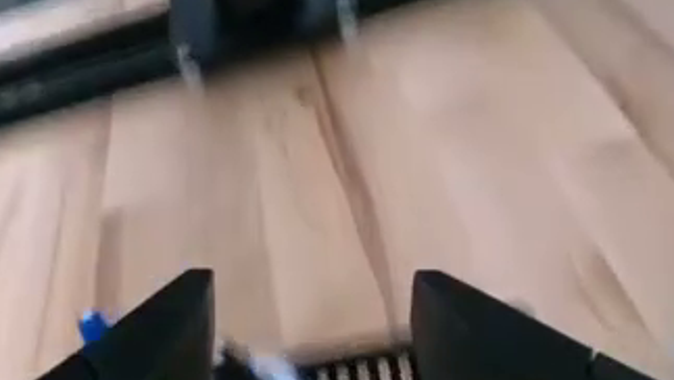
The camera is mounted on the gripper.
Query: Can you tell how far the surface at (199, 13) is from the camera (mm)? Roughly is fine. Format: JSON
Result: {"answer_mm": 452}
Query: the surface at (32, 1) vs the surface at (374, 328), which is further away
Format: JSON
Result: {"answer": "surface at (32, 1)"}
Query: Can you measure the surface at (374, 328) to the surface at (32, 1) (mm)? Roughly is fine. Format: JSON
Result: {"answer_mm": 2206}
Query: Tell me which of the surface at (259, 228) and the surface at (351, 5) sits nearer to the lens. Format: JSON
Result: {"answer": "surface at (259, 228)"}
Query: Give me the depth of the surface at (222, 168). In mm, please. Roughly is fine. Format: JSON
Result: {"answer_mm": 380}
